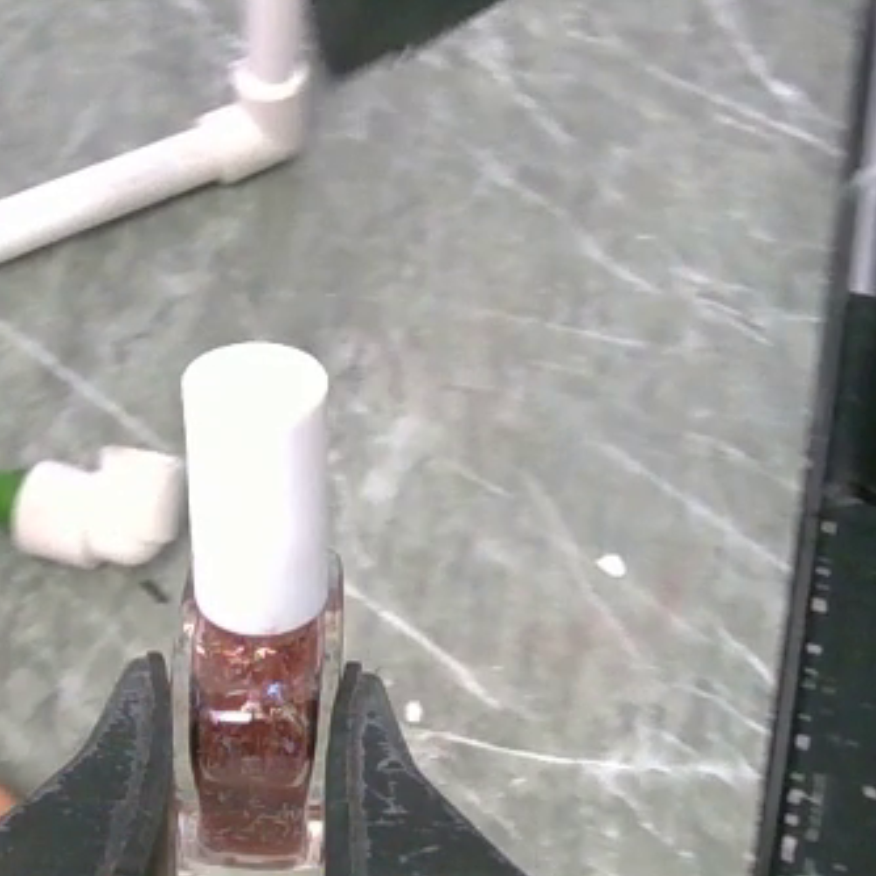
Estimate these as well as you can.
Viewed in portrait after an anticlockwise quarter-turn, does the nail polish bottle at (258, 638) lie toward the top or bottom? bottom
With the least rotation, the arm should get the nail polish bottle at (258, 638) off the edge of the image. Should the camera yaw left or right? right
